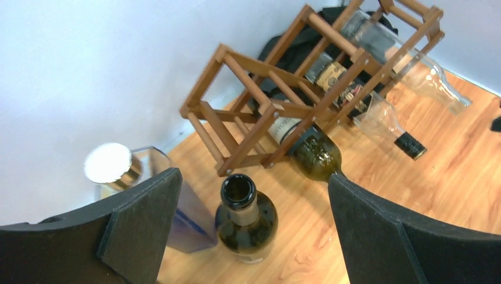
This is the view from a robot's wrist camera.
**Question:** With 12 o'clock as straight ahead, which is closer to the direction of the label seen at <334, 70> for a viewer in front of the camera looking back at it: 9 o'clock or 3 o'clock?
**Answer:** 9 o'clock

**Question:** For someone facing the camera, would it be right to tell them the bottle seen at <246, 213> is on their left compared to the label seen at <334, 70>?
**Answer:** no

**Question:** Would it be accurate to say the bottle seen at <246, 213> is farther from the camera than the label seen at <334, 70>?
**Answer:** no

